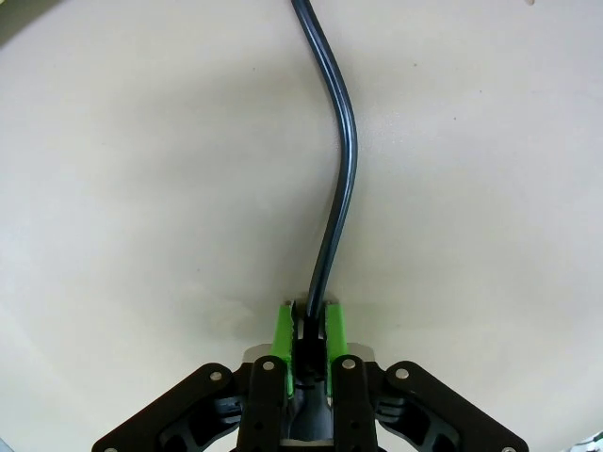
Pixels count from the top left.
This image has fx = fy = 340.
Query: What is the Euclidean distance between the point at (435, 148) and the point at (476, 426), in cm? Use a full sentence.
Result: As the crow flies, the point at (435, 148) to the point at (476, 426) is 10 centimetres.
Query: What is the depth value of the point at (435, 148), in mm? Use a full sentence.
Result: The point at (435, 148) appears at a camera distance of 129 millimetres.
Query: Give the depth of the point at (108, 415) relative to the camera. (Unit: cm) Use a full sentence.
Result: The z-distance from the camera to the point at (108, 415) is 20 centimetres.
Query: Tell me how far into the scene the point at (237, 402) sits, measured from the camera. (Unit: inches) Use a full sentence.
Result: The z-distance from the camera to the point at (237, 402) is 4 inches.
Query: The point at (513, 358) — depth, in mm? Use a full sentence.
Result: The point at (513, 358) has a depth from the camera of 165 millimetres.
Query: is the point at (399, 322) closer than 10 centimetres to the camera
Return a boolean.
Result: false
